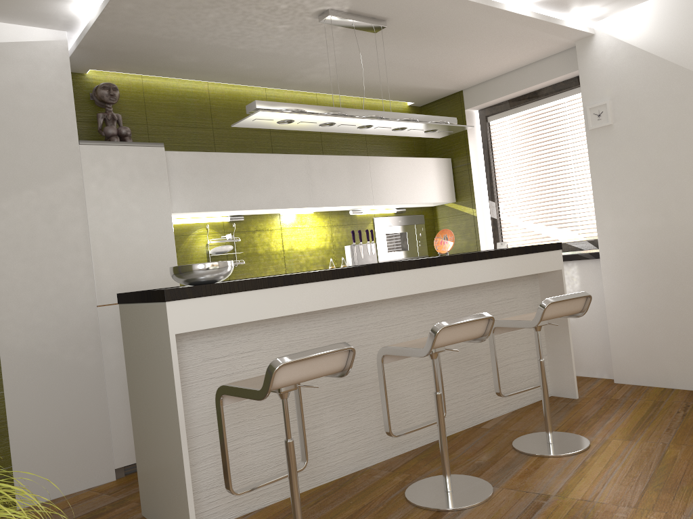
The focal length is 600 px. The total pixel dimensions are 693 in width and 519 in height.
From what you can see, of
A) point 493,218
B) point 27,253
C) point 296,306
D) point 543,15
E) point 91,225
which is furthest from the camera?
point 493,218

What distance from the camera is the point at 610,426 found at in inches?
143

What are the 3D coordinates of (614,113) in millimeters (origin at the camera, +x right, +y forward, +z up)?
(1991, 4465, 1085)

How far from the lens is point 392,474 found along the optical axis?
10.6 ft

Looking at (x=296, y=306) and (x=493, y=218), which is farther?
(x=493, y=218)

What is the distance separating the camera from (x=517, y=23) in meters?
4.12

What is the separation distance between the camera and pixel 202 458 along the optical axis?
2.80 meters

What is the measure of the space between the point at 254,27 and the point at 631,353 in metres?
3.55

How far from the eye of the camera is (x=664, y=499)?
2572mm

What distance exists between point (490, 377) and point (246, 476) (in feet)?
6.15

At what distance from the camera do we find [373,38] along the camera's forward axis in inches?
162

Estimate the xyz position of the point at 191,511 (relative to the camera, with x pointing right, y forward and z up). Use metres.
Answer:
(-0.66, 2.54, -1.07)

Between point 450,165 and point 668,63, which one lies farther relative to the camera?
point 450,165

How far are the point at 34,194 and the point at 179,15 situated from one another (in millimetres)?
1332

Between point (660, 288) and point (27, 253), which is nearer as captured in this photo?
point (27, 253)

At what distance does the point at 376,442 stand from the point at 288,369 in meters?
1.48

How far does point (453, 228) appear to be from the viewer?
5953 mm

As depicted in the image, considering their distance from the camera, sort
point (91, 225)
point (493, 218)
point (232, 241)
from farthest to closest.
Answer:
point (493, 218)
point (232, 241)
point (91, 225)

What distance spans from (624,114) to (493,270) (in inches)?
65.9

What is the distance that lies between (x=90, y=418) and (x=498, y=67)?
13.5ft

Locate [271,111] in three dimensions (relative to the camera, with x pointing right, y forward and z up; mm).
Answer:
(-393, 3129, 771)

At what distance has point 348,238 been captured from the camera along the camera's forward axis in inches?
215

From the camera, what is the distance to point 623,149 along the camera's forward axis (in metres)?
4.43
